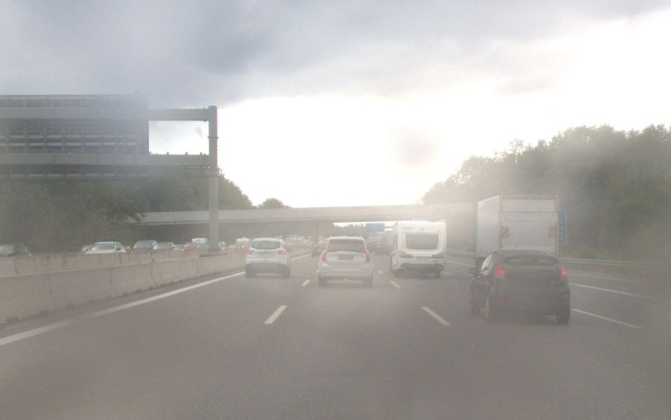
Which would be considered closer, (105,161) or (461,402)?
(461,402)

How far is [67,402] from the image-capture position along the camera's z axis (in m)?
9.95

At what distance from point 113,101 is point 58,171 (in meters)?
5.80

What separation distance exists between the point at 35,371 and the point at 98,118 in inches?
2324

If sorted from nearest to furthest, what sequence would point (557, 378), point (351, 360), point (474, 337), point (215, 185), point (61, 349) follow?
point (557, 378), point (351, 360), point (61, 349), point (474, 337), point (215, 185)

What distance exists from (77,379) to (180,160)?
191ft

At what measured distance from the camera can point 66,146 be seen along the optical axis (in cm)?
7055

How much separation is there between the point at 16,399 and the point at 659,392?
6.54m

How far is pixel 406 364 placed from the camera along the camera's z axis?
13.2 meters

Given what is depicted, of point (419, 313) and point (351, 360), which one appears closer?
point (351, 360)

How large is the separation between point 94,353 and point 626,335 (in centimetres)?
917

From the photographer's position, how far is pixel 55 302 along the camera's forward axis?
22.4m

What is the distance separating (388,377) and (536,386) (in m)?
1.72

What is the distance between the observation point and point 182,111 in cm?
6935

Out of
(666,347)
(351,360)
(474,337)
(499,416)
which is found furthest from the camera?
(474,337)

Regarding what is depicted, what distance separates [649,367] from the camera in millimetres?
13294

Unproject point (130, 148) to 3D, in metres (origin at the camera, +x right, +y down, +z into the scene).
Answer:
(-13.97, -3.99, 71.54)

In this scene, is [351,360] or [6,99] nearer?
[351,360]

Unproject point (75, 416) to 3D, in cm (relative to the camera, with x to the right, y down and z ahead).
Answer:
(-230, 174, 923)

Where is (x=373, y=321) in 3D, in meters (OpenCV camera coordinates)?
(0.76, 2.11, 20.64)

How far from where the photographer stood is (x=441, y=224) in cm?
4720

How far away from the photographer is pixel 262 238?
1727 inches

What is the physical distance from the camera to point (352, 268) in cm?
3498
